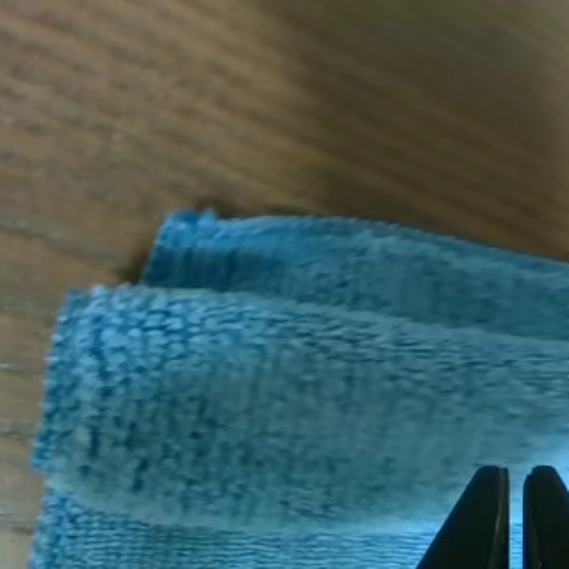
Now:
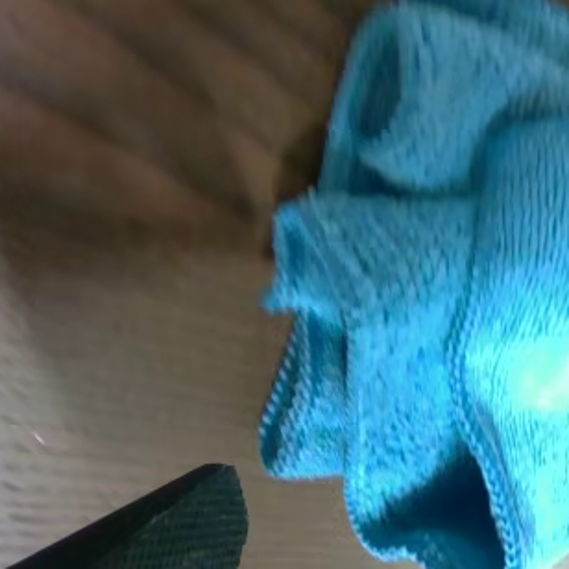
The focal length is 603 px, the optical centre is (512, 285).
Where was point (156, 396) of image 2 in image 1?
out of view
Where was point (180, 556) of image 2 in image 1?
on the gripper
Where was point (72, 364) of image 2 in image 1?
out of view
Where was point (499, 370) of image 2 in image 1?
out of view
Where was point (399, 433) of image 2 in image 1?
out of view
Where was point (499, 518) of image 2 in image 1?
out of view
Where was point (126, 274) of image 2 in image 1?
out of view
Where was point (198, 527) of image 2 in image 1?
on the gripper
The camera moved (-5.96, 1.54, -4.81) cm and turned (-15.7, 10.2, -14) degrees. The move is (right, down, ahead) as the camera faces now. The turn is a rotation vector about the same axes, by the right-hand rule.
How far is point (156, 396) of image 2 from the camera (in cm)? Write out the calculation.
Same point in image 1: out of view, so can't triangulate
Estimated depth ≈ 13.1 cm
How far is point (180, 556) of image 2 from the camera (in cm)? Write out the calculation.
Same point in image 1: it moves with the camera, so can't triangulate
Estimated depth ≈ 7.9 cm
